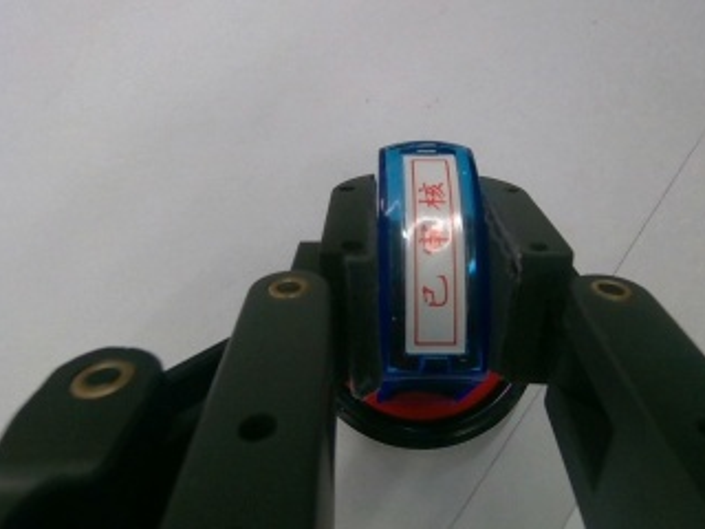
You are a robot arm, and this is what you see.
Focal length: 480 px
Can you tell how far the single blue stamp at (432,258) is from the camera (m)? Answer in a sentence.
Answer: In camera coordinates, the single blue stamp at (432,258) has a depth of 0.097 m.
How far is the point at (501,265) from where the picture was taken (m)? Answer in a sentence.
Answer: Seen from the camera, the point at (501,265) lies at a depth of 0.090 m.
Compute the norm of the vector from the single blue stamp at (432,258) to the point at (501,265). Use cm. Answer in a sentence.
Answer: Measured in 3D, the distance from the single blue stamp at (432,258) to the point at (501,265) is 1.4 cm.
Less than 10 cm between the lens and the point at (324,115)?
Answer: no
